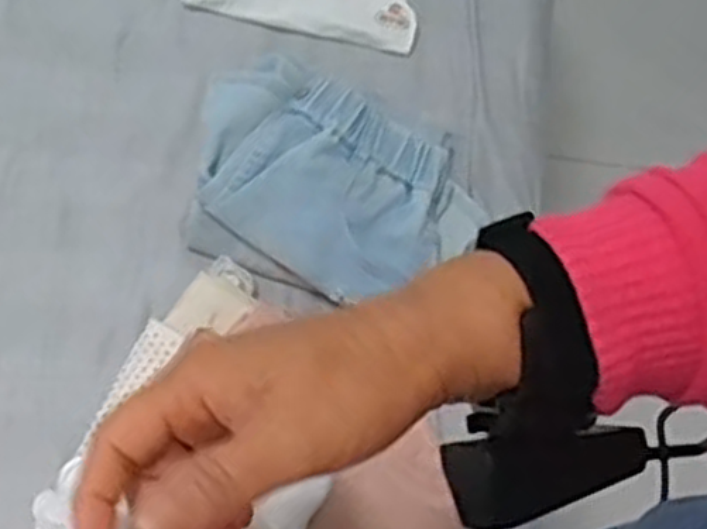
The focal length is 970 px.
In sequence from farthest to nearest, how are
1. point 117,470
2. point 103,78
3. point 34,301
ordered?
1. point 103,78
2. point 34,301
3. point 117,470

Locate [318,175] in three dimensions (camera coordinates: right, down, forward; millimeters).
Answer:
(-29, -72, 778)

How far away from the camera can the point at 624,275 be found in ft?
1.112

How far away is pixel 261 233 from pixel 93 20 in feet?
0.978

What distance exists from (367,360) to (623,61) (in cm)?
201.1

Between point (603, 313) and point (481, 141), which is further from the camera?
point (481, 141)

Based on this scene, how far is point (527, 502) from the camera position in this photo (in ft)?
1.184

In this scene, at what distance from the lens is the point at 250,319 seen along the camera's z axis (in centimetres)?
78.7

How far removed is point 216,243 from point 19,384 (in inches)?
7.70

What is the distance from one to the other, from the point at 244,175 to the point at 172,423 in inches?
18.83

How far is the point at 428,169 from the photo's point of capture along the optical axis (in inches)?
31.93

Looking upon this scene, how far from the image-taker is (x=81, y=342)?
0.788 metres

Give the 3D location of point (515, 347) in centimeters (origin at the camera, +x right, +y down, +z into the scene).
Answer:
(5.3, 2.7, 33.4)

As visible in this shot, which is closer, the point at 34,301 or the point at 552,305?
the point at 552,305

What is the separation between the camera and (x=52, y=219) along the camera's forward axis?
83.1 centimetres

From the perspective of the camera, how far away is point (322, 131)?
0.790 m

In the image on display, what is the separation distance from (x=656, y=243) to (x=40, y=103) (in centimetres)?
67.2

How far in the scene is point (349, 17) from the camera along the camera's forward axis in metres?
0.930

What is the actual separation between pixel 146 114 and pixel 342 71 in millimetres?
190

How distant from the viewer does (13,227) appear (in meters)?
0.822

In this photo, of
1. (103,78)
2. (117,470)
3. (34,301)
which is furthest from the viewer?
(103,78)

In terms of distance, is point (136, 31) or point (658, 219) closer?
point (658, 219)

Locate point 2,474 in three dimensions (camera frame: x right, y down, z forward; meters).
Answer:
(-0.269, 0.161, 0.738)
